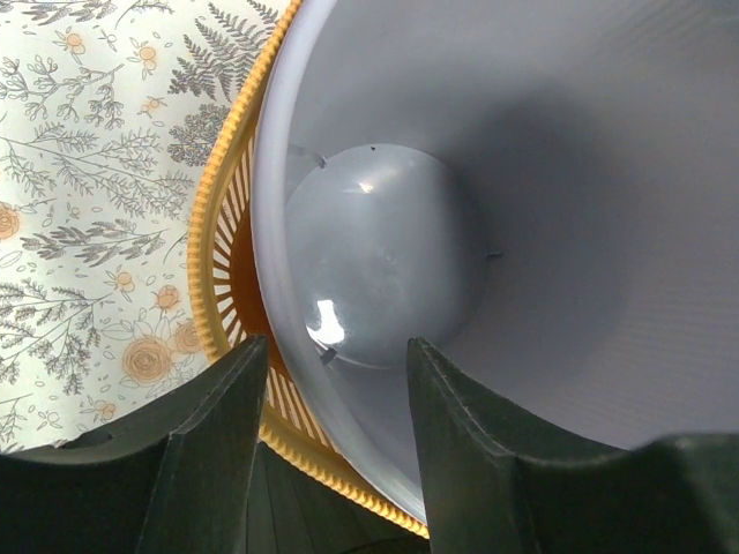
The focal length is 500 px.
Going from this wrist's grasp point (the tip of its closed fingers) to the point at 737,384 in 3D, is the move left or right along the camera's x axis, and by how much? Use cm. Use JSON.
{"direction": "right", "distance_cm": 17.9}

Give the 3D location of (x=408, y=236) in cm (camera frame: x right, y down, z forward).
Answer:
(3.4, -3.7, 45.4)

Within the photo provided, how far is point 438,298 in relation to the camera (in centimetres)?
45.5

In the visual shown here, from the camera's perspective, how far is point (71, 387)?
1.287ft

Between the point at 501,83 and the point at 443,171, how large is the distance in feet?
0.459

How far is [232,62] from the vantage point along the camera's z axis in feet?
1.426

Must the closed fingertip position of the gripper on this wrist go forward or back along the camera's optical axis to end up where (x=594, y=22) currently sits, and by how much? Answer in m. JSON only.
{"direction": "forward", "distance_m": 0.093}

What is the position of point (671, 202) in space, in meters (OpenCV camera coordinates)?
(0.166, -0.041, 0.281)

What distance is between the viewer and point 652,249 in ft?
0.962

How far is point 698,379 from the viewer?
25.1 centimetres

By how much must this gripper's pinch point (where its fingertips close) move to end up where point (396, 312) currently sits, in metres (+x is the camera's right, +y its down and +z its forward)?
(0.033, 0.011, 0.294)

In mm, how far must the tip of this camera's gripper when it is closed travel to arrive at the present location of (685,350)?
210

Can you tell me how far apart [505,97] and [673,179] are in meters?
0.112

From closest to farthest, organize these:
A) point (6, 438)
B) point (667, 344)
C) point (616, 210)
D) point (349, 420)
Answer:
point (349, 420)
point (667, 344)
point (616, 210)
point (6, 438)

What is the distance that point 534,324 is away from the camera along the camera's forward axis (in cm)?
37.9

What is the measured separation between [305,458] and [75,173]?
361 millimetres

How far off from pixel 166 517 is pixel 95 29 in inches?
18.19

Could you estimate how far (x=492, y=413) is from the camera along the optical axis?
0.088 m

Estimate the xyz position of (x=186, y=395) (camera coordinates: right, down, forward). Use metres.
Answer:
(-0.036, 0.023, 0.094)

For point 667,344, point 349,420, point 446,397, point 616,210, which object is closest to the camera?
point 446,397

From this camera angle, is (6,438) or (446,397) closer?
(446,397)

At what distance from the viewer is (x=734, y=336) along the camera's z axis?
0.244 metres

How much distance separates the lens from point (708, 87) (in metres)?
0.239

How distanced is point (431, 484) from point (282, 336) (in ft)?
0.191

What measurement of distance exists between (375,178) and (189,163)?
162mm

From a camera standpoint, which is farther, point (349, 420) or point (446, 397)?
point (349, 420)

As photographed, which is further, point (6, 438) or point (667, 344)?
point (6, 438)
